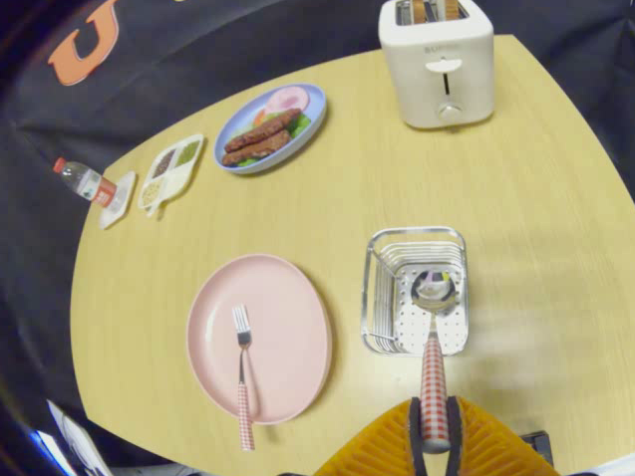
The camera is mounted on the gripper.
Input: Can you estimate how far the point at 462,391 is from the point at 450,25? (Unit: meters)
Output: Approx. 0.432 meters
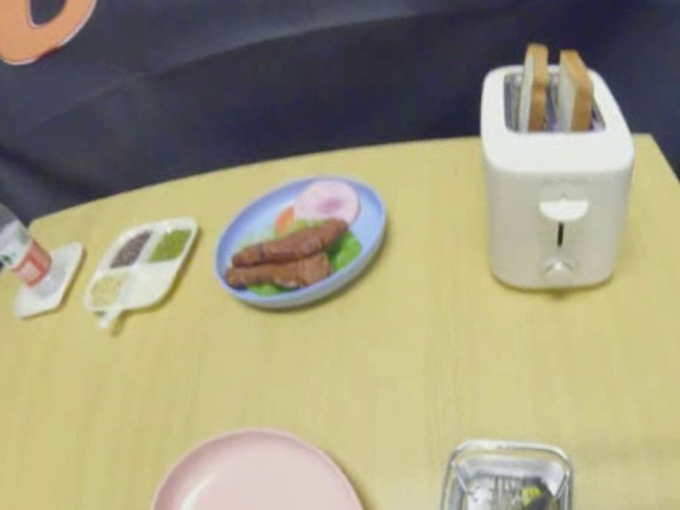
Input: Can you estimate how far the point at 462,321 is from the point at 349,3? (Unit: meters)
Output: Approx. 0.550 meters
